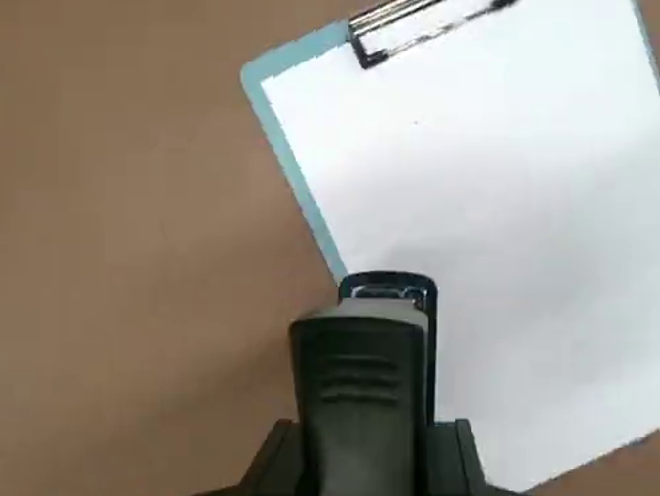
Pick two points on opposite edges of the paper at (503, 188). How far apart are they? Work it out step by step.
True size ≈ 28.0 cm
Edge pixels: (440, 37), (614, 448)
Size in pixels = √((614 - 440)² + (448 - 37)²) = 446 px
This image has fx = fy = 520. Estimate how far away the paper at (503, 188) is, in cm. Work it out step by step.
Depth = focal length · true size / size in pixels = 520 · 28.0 / 446 = 32.6 cm
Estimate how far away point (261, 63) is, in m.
0.283
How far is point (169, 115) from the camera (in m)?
0.284
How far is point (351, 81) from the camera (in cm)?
28.6
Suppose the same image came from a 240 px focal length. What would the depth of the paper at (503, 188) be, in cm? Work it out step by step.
Depth = focal length · true size / size in pixels = 240 · 28.0 / 446 = 15.1 cm
